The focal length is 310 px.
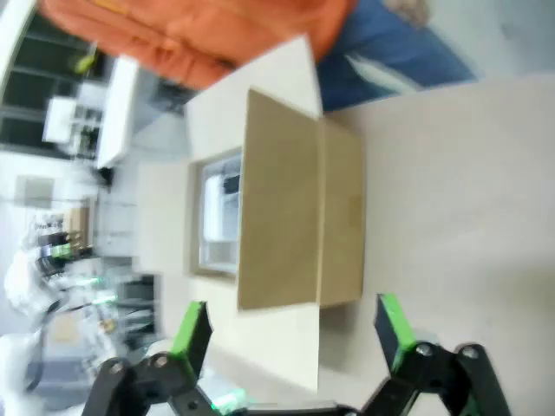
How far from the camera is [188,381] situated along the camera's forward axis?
0.087 m

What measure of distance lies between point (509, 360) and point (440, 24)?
1.378 m

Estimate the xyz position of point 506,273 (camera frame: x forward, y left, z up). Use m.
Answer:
(0.303, -0.265, -0.070)

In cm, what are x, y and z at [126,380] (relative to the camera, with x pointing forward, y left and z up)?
(8.3, 5.0, -5.4)

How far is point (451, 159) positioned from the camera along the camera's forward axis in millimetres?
365

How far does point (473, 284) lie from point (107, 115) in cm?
216.4

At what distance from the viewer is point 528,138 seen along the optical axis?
0.952 feet

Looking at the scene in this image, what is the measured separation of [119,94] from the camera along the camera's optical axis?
161.0 centimetres

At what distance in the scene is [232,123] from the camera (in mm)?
522

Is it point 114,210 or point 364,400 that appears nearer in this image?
point 364,400

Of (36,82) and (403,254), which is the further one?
(36,82)

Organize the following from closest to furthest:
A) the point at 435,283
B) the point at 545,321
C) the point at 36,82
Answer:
the point at 545,321
the point at 435,283
the point at 36,82

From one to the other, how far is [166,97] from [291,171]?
2449 mm

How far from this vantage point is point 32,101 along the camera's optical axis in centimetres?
373.9

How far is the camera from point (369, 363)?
425 millimetres

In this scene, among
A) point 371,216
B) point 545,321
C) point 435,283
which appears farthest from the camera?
point 371,216

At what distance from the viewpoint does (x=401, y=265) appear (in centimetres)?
40.8

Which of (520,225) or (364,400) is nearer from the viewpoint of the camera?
(520,225)

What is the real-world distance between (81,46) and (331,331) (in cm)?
608.3

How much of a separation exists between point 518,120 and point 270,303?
0.372 meters

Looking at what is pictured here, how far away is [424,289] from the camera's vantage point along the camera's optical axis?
38.0 cm

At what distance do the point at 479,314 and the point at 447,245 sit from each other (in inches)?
3.85

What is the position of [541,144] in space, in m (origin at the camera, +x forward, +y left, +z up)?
(0.278, -0.310, 0.084)
